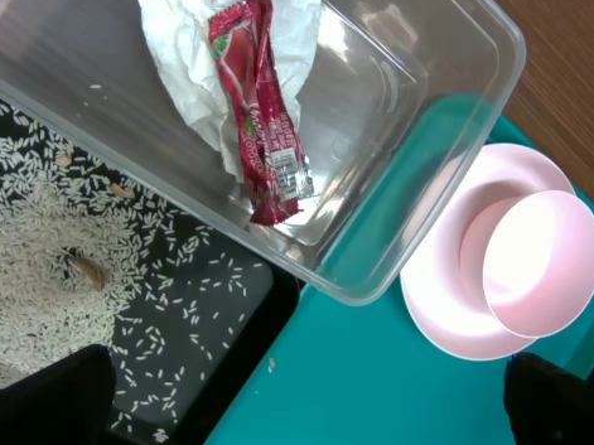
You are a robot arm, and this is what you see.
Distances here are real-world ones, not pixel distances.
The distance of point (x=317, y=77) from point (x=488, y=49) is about one hundred seventeen millimetres.
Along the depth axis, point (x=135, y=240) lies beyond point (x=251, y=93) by thirty-nine millimetres.
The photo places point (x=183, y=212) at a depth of two hundred ninety-two millimetres.
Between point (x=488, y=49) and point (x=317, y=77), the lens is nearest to point (x=488, y=49).
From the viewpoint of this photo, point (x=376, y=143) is three hundred sixteen millimetres away.
